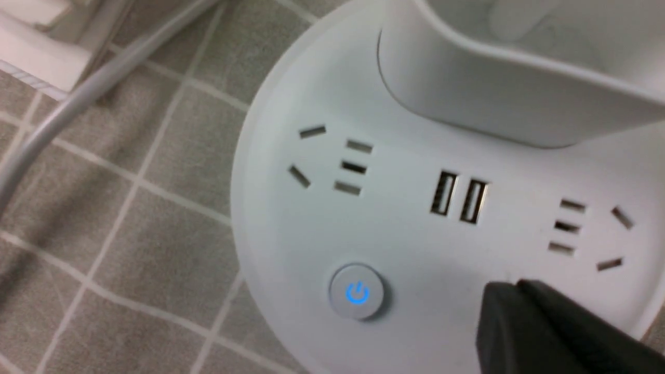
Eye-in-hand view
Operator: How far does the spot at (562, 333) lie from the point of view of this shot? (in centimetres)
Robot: 9.6 centimetres
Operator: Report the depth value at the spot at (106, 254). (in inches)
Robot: 6.5 inches
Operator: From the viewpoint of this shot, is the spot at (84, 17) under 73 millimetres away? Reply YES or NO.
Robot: NO
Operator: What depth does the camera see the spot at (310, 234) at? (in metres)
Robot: 0.142 metres
